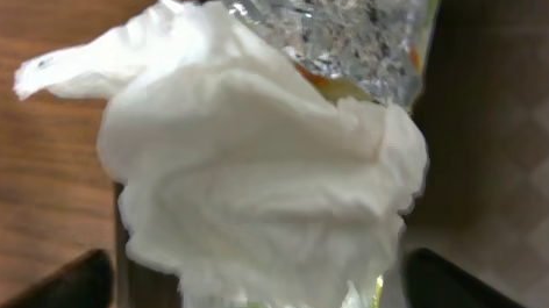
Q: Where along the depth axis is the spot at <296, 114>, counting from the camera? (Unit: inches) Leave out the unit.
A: 2.9
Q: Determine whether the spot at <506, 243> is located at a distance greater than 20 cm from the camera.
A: nope
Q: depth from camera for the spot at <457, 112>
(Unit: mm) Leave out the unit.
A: 110
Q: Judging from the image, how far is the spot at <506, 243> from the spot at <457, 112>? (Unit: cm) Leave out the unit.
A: 4.1
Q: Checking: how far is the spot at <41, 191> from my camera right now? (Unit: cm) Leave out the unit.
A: 12.4
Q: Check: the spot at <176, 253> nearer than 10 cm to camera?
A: yep
